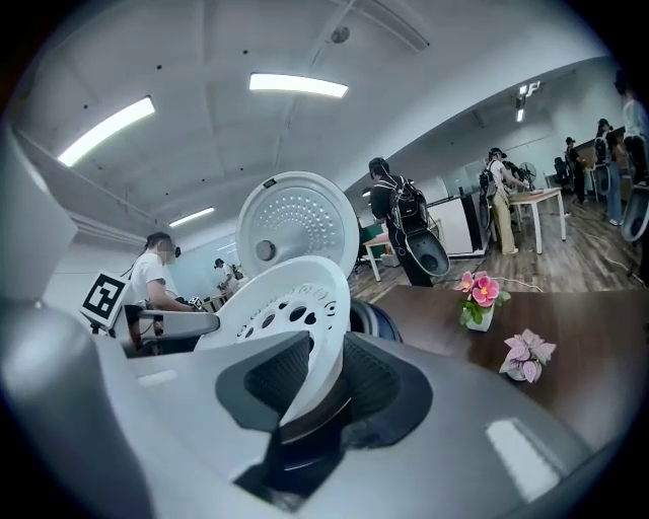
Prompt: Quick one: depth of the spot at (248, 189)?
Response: About 4.49 m.

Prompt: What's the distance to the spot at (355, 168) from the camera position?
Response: Roughly 3.25 m.

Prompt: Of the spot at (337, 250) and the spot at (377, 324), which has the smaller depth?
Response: The nearer one is the spot at (377, 324).

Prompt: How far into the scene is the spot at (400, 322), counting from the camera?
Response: Close to 0.43 m.

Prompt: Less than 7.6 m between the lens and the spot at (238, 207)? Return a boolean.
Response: true

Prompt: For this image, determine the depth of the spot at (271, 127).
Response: Somewhere near 2.52 m.

